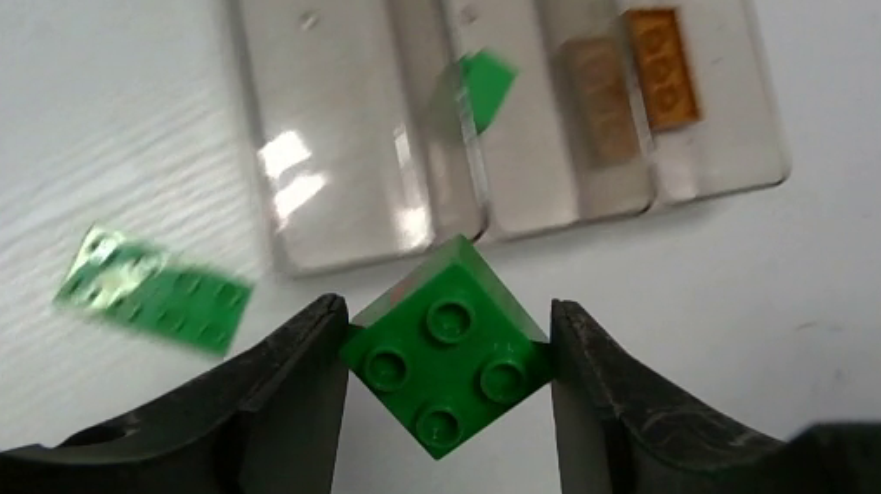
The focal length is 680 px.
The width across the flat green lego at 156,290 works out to three centimetres.
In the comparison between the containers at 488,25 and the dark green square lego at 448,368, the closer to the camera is the dark green square lego.
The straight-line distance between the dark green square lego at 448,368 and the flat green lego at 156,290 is eighteen centimetres.
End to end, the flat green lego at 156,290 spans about seven centimetres.
